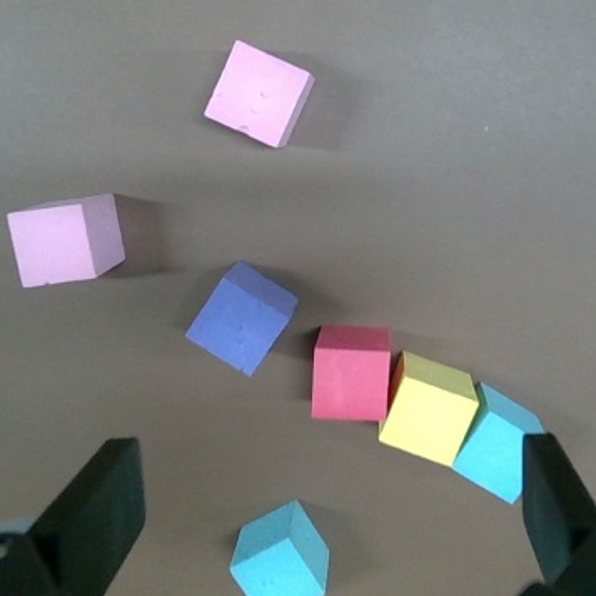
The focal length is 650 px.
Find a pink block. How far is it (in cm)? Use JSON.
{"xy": [259, 95], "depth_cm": 48.0}
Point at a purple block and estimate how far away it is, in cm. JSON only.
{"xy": [247, 313], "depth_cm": 50.5}
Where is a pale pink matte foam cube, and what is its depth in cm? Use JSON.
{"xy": [65, 239], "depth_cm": 49.4}
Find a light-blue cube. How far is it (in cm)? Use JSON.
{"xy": [281, 551], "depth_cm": 53.5}
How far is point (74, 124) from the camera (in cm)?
54.8
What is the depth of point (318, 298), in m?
0.567
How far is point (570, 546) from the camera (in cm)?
11.4
